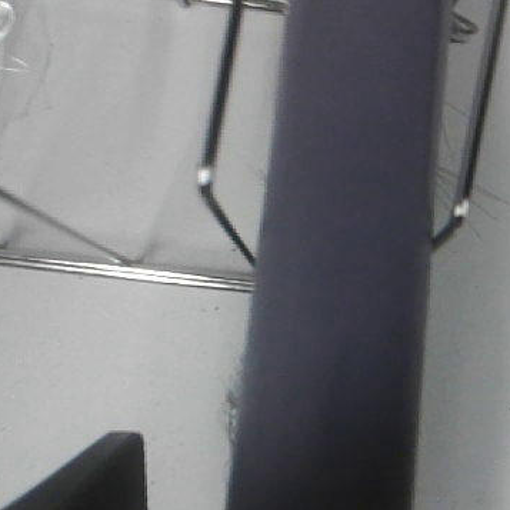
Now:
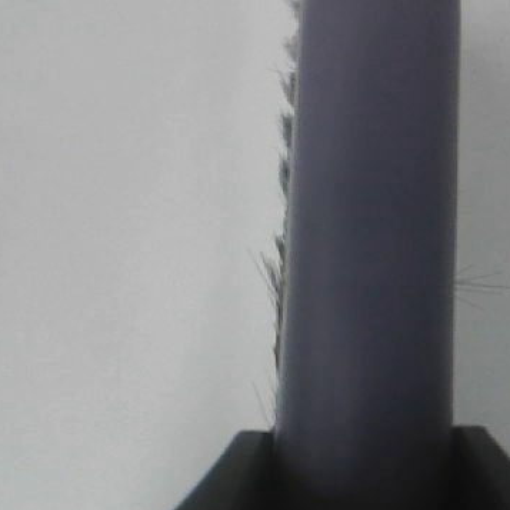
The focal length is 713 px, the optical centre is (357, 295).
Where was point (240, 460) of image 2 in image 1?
on the gripper
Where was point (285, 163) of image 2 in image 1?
out of view
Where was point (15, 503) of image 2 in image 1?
out of view
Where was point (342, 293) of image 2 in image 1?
moved
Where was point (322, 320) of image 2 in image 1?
moved
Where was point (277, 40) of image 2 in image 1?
out of view
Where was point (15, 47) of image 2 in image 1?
out of view
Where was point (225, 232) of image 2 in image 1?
out of view
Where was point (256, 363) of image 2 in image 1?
out of view
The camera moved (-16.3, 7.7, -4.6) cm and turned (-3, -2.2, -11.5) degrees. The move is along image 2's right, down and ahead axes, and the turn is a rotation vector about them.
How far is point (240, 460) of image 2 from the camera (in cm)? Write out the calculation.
In image 1: it moves with the camera, so can't triangulate
Depth: about 10.4 cm
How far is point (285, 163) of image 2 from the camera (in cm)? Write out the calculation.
In image 1: out of view, so can't triangulate
Depth: about 26.7 cm
